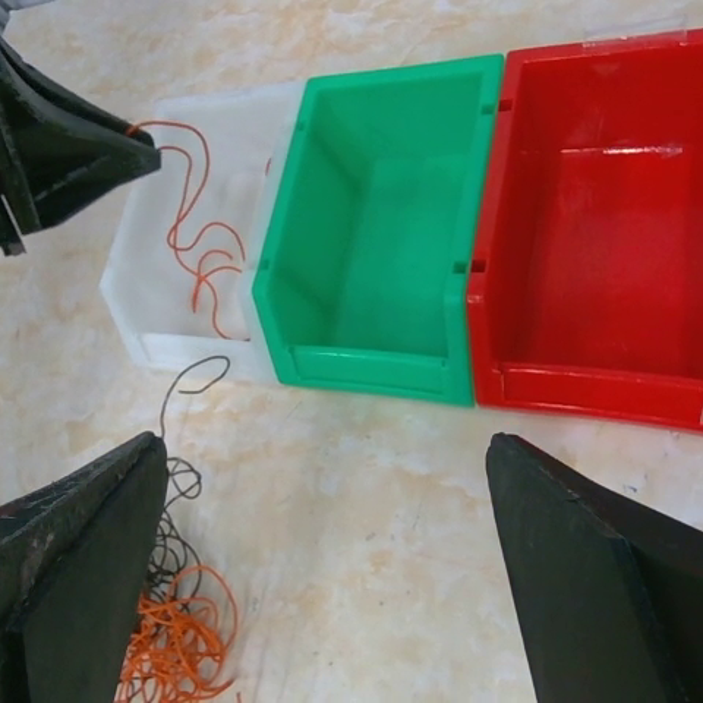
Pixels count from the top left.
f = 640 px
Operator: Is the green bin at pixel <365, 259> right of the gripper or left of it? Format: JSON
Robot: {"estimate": "right"}
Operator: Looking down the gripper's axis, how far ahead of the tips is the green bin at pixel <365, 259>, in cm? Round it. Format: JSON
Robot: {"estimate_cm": 24}
